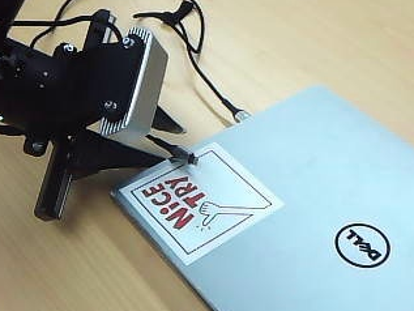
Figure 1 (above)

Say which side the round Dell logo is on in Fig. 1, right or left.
right
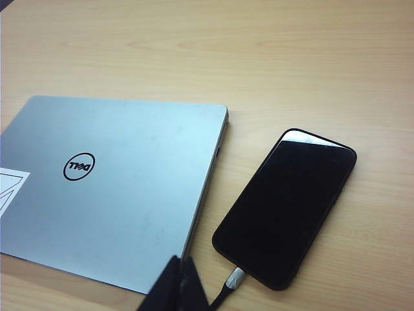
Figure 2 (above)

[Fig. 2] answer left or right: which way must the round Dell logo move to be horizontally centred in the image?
right
